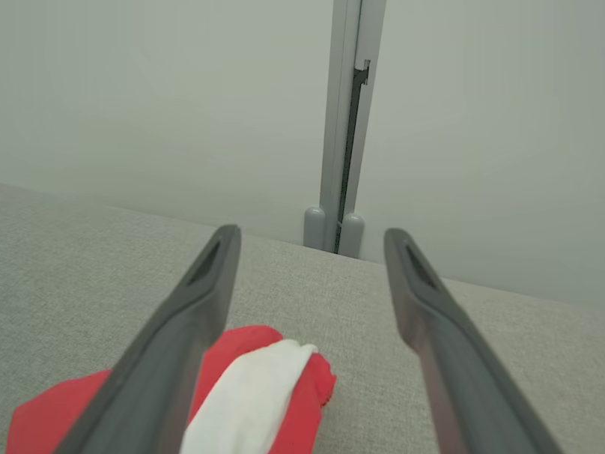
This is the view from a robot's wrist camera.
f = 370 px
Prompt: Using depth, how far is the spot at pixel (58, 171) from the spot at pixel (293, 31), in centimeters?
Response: Around 62.0 cm.

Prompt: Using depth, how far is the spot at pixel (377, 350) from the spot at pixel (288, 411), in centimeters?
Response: Around 12.8 cm.

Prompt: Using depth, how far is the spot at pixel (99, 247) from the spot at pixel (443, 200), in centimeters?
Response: Around 47.3 cm.

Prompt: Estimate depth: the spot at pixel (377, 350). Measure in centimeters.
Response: Around 27.6 cm.

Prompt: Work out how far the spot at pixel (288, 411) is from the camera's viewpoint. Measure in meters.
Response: Around 0.164 m.

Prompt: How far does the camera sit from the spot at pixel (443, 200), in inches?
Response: Around 22.3 in.

